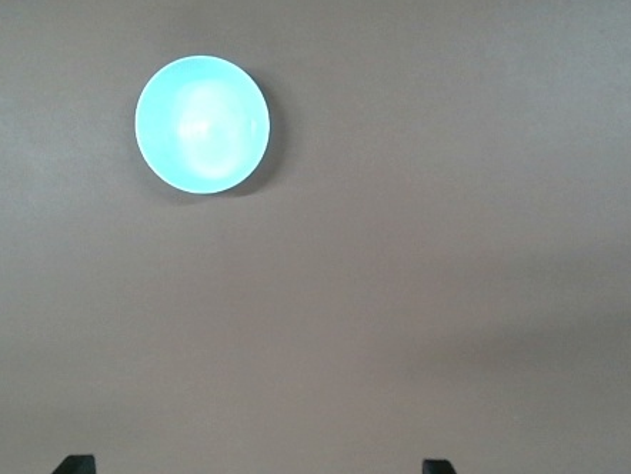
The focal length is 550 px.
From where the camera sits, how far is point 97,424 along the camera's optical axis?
57.1cm

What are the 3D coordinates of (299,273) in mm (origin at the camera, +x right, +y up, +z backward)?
(-17, -37, -557)

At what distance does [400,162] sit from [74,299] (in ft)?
1.172

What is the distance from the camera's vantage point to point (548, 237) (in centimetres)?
55.6

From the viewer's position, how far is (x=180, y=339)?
56.2cm

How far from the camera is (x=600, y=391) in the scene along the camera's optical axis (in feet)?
1.882

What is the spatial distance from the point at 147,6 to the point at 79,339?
33.7 centimetres

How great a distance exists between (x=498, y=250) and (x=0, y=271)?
0.506 meters

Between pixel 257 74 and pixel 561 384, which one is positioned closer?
pixel 257 74

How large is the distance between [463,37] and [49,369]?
0.532 meters

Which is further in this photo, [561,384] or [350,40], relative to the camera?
[561,384]

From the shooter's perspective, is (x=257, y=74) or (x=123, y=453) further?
(x=123, y=453)

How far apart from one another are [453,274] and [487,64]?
204 mm

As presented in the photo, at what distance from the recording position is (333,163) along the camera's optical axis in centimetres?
54.7

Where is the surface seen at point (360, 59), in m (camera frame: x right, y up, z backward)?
(0.042, 0.169, -0.537)

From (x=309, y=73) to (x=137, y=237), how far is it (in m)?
0.233

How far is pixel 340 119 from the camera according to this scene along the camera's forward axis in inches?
21.36

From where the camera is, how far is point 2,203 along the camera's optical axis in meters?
0.547

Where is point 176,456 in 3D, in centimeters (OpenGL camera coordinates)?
(-15.0, -23.6, -57.6)

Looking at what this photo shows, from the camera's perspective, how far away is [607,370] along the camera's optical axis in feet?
1.874

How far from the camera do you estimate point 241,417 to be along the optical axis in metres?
0.572
